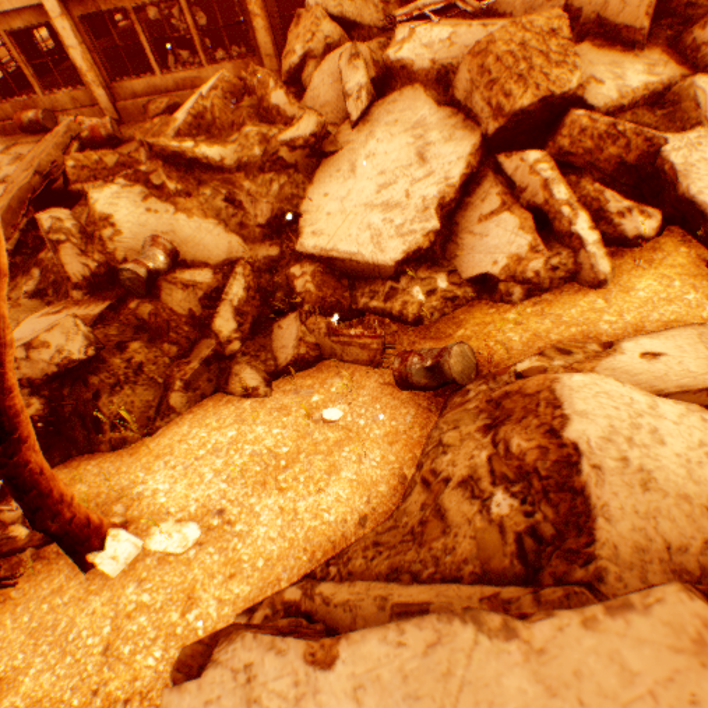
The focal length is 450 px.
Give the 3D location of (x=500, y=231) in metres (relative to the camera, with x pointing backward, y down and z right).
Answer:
(-6.28, -1.73, 2.08)

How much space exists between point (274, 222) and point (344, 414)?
377cm

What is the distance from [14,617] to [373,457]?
3.84 m

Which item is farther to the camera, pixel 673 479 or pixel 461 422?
pixel 461 422

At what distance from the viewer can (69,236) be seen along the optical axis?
22.5 ft

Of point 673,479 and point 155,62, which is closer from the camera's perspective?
point 673,479

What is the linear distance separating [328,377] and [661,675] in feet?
16.3

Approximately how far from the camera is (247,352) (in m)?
6.64

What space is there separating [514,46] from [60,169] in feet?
27.8

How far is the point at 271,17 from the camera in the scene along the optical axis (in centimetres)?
1138

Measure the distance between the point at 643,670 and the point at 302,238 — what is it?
6.69 m

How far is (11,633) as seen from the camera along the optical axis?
4.24m

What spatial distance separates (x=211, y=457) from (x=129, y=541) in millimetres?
1166

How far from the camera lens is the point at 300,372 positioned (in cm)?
648

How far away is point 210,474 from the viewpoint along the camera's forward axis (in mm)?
5163

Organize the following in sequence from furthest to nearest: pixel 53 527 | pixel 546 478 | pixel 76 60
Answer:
pixel 76 60, pixel 53 527, pixel 546 478

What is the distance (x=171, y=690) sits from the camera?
2.50m

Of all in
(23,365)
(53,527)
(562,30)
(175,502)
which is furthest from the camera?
(562,30)

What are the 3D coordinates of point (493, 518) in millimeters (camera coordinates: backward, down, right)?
(-3464, 1293, 1096)

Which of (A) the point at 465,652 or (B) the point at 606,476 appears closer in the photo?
(A) the point at 465,652

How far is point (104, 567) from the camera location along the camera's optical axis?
4.44m

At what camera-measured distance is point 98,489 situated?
5.51 meters

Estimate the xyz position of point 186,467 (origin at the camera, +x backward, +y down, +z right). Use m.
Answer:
(-5.28, 1.33, -1.96)
